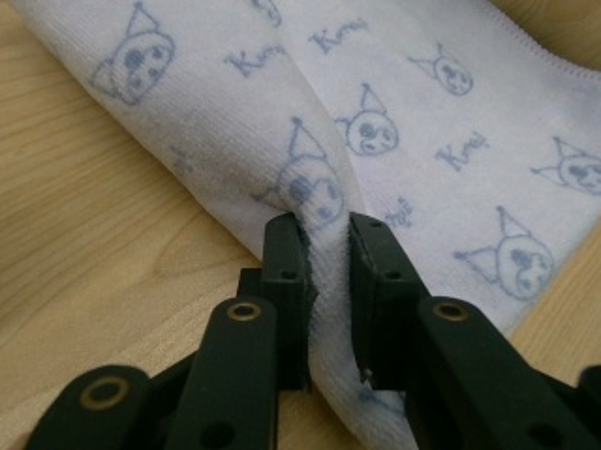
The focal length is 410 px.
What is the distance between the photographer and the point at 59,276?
106 millimetres

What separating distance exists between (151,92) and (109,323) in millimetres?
60

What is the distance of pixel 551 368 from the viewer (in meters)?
0.119

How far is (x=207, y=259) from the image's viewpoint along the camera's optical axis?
119mm

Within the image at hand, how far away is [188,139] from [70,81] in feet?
0.244

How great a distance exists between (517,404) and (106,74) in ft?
0.353

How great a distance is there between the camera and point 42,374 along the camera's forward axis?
0.308 feet

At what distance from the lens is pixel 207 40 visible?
0.101 meters

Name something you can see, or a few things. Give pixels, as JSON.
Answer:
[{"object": "cloth", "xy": [447, 120]}]

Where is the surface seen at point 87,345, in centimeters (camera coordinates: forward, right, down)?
(9.9, -5.4, 3.0)

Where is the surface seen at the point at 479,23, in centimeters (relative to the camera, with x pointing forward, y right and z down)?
(19.1, 8.2, -9.3)

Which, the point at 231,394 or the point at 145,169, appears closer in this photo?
the point at 231,394

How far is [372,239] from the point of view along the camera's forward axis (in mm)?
92

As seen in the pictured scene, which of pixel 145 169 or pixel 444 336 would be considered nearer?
pixel 444 336

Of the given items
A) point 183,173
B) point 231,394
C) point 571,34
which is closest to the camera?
point 231,394

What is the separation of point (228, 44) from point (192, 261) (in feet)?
0.198

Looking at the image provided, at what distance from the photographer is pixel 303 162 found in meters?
0.097

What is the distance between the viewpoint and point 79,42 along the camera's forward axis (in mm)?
100
